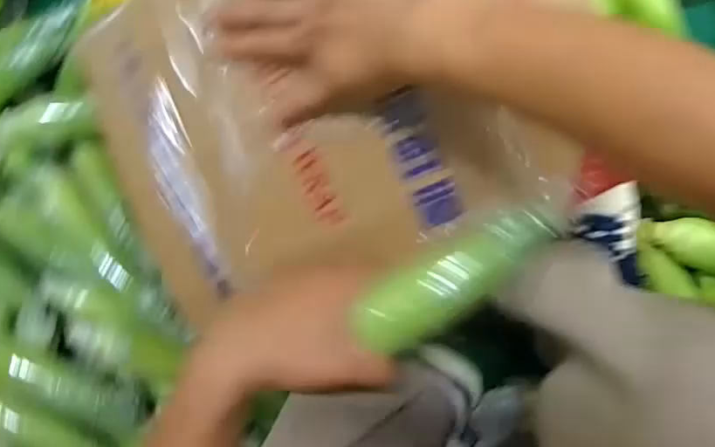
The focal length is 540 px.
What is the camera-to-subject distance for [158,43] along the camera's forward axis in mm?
412

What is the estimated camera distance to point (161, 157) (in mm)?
423

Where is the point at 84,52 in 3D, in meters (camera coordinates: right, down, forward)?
(-0.286, -0.152, 0.476)

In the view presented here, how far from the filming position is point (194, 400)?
1.093 feet

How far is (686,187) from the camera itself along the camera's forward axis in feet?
0.738

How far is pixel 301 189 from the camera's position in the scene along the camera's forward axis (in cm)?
41.9

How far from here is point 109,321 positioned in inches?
21.05

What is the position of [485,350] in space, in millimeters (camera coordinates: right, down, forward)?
(151, 162, 645)

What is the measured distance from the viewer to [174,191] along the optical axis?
0.421 meters

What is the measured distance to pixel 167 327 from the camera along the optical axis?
21.03 inches

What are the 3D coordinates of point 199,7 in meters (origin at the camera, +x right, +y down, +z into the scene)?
(-0.133, -0.163, 0.393)

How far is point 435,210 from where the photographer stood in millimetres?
405
